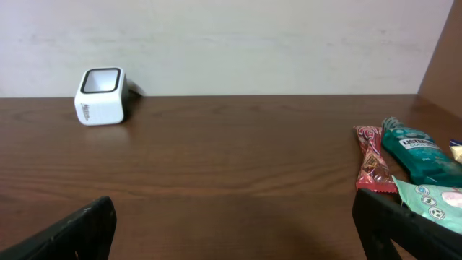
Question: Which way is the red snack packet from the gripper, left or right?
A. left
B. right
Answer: B

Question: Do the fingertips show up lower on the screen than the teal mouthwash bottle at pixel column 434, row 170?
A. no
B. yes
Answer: B

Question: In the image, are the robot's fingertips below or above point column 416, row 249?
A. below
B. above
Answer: B

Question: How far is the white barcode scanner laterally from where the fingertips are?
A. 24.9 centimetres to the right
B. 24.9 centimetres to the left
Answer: B

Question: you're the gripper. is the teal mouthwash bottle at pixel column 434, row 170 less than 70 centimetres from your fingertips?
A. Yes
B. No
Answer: A

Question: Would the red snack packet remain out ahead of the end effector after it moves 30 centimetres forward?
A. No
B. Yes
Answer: A

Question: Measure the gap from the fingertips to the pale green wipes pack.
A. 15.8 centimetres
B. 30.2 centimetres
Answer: B

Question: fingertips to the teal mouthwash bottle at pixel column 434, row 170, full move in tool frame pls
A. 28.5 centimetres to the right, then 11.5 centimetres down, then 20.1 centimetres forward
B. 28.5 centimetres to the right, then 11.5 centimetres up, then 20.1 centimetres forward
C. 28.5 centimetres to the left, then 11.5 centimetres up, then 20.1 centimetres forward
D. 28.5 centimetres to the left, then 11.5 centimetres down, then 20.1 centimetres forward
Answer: A

